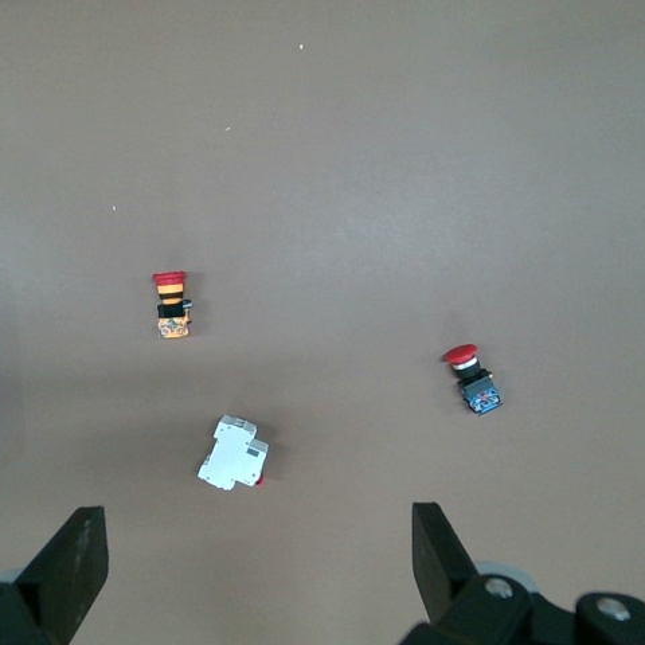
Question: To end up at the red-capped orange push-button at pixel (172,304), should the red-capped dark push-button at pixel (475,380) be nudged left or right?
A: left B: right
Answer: A

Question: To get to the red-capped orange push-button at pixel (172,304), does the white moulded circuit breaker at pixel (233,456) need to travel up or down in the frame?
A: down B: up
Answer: B

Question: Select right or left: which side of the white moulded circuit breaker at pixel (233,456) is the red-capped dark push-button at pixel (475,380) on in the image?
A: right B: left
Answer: A

